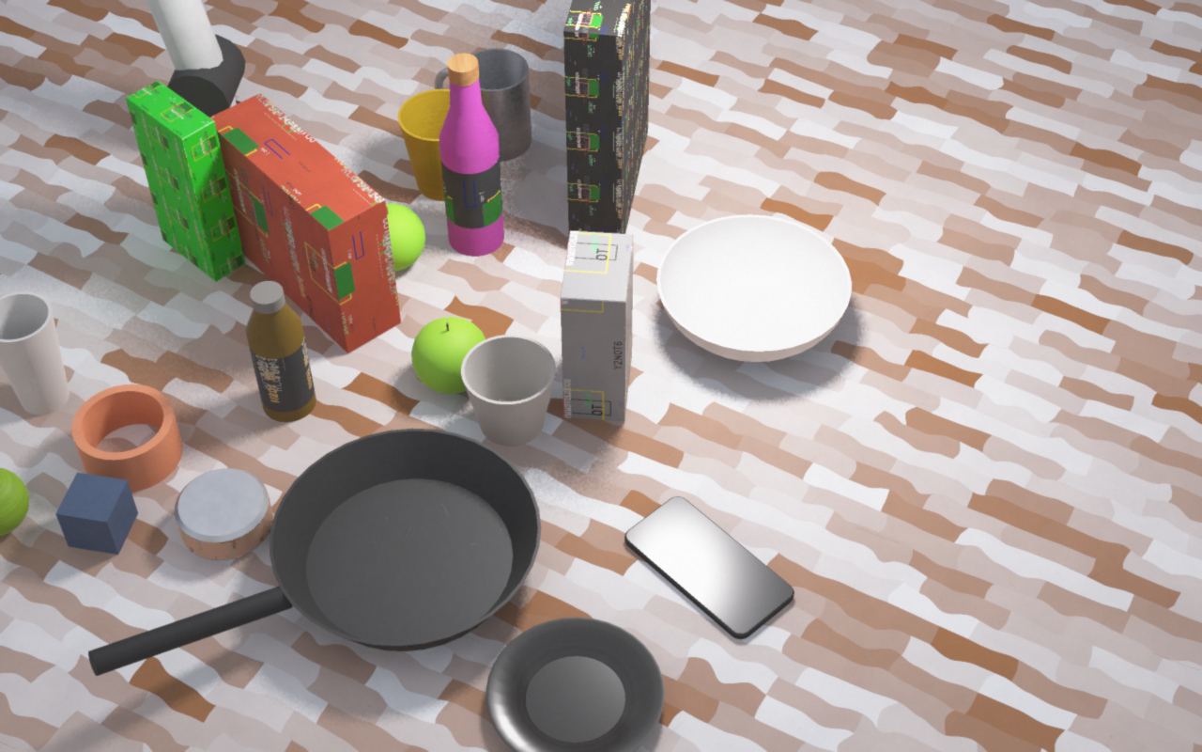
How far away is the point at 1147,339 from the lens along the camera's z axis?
1735 millimetres

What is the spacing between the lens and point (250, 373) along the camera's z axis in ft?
5.61

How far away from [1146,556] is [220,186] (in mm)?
960

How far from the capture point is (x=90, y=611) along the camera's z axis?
1518 millimetres

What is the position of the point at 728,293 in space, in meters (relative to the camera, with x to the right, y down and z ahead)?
(0.132, -0.085, 1.776)

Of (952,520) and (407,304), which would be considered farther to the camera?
(407,304)

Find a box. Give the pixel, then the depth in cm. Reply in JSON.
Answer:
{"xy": [596, 325], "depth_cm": 156.9}

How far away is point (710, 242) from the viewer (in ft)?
5.85

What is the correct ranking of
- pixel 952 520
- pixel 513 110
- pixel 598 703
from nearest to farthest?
1. pixel 598 703
2. pixel 952 520
3. pixel 513 110

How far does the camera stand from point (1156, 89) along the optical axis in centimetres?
200.6

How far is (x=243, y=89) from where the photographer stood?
2014mm

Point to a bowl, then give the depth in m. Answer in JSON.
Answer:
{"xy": [753, 287], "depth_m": 1.782}

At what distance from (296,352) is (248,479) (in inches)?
5.01

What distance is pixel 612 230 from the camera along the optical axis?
1.80 metres

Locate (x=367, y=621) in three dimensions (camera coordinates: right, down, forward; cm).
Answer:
(-20.4, 21.5, 150.4)

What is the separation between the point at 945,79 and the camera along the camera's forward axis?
2021mm

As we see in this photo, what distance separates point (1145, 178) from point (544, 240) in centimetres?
67.0

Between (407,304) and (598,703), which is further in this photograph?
(407,304)

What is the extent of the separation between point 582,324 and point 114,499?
44.9cm
